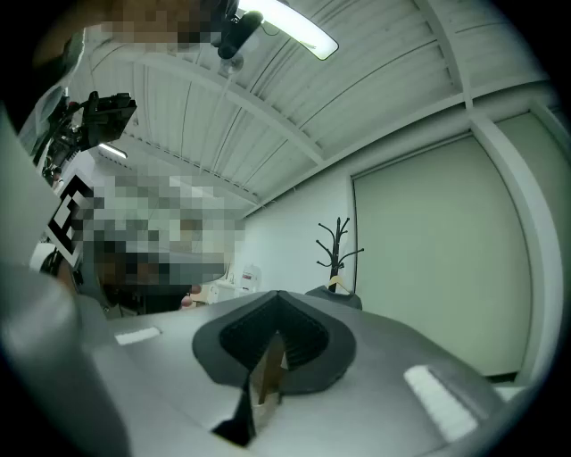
<question>Please give distance of the spot at pixel (344, 178) from the rack at (336, 244).</question>
<answer>Approximately 1.03 m.</answer>
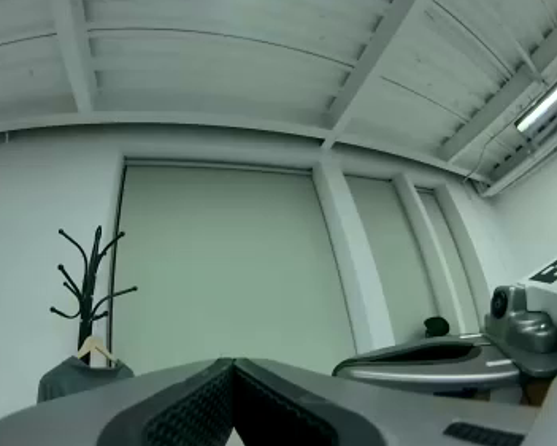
<question>Please give distance of the spot at pixel (38, 153) from the rack at (91, 275).</question>
<answer>Approximately 1.31 m.</answer>
